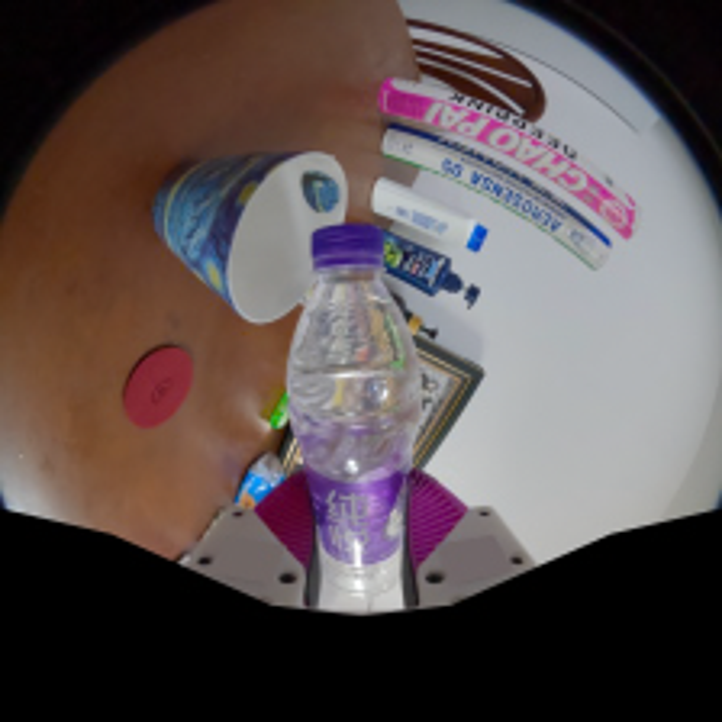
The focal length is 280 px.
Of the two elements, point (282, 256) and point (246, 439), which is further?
point (246, 439)

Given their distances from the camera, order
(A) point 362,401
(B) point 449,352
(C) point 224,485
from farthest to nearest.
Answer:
(B) point 449,352, (C) point 224,485, (A) point 362,401

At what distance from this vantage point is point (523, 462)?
2.142 feet

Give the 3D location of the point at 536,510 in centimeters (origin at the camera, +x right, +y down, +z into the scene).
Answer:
(55.7, 48.5, 67.0)

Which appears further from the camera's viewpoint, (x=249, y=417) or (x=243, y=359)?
(x=249, y=417)

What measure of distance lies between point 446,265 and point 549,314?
333 millimetres

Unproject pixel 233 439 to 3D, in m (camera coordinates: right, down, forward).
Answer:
(-0.217, 0.135, 0.426)

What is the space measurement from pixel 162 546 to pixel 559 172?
802 mm

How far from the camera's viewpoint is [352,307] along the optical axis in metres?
0.10

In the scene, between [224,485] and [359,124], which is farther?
[224,485]

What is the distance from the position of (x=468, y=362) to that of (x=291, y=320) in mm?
382

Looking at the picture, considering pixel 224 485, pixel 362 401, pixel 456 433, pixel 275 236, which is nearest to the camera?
pixel 362 401

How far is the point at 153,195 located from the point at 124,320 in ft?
0.30

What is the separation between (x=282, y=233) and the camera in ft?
0.46

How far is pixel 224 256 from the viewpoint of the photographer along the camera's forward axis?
0.313ft

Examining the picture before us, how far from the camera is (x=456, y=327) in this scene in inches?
24.87

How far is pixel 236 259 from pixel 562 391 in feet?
2.50

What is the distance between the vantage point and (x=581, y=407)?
586 mm

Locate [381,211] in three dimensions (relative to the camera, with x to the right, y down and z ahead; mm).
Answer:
(34, -261, 447)

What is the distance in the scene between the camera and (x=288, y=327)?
423mm

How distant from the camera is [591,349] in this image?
552 millimetres

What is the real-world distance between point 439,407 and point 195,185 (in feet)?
2.05

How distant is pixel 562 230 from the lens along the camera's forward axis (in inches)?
11.54
